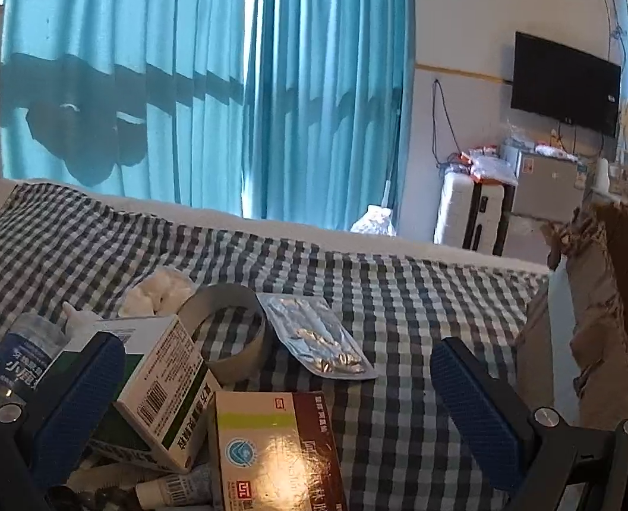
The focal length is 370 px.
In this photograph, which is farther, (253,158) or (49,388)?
(253,158)

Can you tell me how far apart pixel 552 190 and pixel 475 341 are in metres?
1.560

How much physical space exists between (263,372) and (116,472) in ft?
0.429

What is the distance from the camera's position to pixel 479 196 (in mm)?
1505

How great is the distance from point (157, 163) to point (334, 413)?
1.251 meters

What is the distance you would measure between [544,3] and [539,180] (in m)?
1.064

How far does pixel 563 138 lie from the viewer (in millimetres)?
1621

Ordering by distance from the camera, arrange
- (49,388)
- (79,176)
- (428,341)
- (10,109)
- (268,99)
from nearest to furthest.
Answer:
(49,388)
(428,341)
(10,109)
(79,176)
(268,99)

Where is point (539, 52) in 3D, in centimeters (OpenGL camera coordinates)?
(122.7, 102.5, -145.3)

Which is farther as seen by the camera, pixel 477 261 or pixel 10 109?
pixel 10 109

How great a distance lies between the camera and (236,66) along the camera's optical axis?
180.7 centimetres

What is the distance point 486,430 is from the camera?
73 mm

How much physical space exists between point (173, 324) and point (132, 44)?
3.856ft

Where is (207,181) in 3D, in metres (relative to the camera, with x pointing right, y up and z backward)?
(-0.540, 0.374, -1.794)

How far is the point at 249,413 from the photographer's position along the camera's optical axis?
0.671ft

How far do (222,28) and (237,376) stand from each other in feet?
6.075

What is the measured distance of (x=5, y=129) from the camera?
2.087ft

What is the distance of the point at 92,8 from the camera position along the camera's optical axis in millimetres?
761

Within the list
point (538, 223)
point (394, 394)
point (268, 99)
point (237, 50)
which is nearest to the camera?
point (394, 394)

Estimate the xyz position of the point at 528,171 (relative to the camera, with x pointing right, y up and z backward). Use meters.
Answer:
(0.986, 0.358, -1.438)

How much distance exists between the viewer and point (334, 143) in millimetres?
2072

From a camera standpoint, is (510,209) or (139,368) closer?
(139,368)

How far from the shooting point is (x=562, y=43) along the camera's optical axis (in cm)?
143.5
